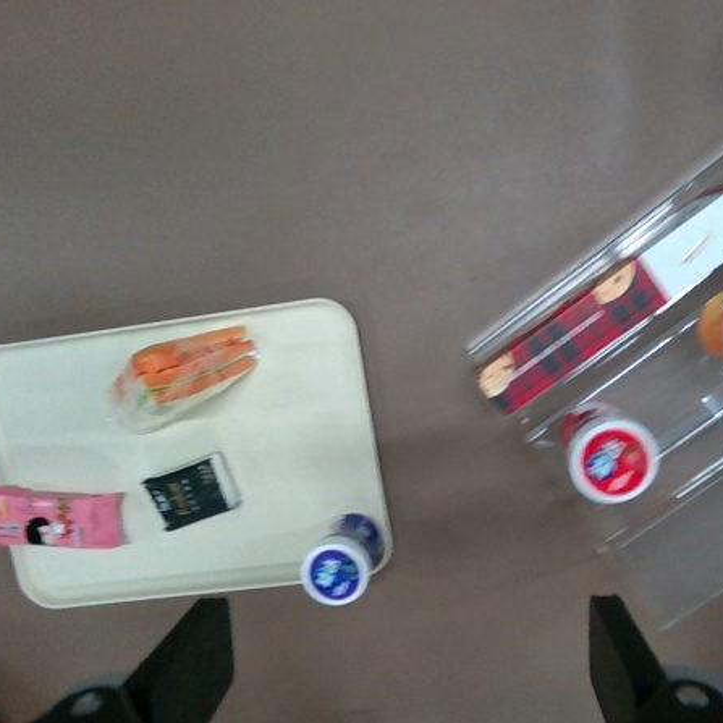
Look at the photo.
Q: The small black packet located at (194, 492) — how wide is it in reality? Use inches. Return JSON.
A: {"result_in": 2.0}
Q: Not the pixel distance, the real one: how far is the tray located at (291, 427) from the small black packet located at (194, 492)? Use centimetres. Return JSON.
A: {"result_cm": 10.5}
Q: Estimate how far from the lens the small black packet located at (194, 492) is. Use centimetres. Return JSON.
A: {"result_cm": 56.9}
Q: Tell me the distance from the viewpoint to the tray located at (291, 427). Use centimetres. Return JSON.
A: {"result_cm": 58.3}
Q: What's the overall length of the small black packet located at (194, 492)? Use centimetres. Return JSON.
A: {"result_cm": 7.3}
